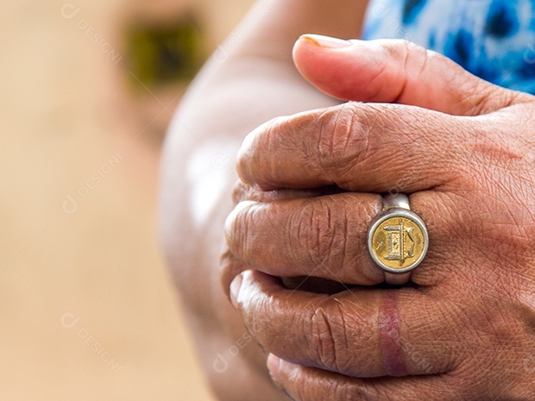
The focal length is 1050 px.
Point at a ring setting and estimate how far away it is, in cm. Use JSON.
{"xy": [398, 238], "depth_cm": 26.6}
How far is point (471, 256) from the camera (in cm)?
26.9
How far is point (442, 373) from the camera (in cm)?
27.7
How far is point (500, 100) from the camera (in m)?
0.300
